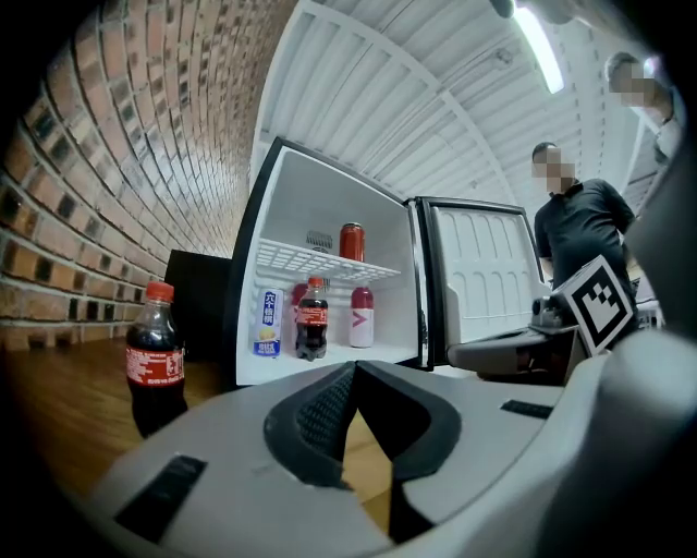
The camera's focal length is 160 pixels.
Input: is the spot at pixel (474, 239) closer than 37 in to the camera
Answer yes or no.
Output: Yes
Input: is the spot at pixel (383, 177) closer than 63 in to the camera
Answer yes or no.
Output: No
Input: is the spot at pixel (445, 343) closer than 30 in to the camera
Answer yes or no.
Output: Yes
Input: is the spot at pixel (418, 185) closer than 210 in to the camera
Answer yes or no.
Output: Yes
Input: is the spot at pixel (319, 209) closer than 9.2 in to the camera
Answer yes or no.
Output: No
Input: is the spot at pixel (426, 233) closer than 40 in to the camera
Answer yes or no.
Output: Yes
